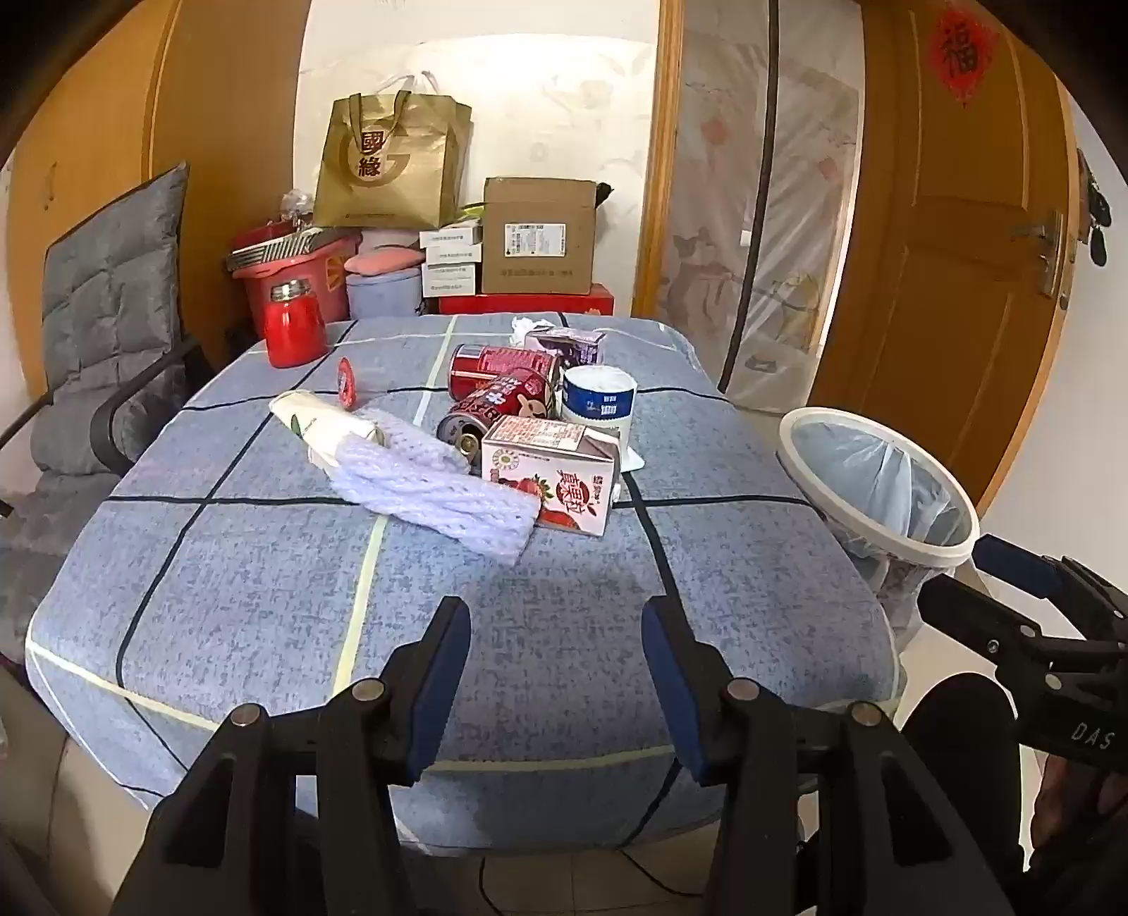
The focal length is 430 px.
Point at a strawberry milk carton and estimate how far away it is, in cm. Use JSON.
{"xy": [558, 473], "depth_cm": 22.6}
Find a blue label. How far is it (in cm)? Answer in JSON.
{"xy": [598, 402], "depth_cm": 26.9}
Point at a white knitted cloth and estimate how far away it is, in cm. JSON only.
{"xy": [438, 487], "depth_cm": 21.5}
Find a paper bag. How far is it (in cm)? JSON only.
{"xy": [392, 166], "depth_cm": 63.0}
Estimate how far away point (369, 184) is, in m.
0.65
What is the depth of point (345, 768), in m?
0.05
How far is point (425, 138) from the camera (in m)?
0.61
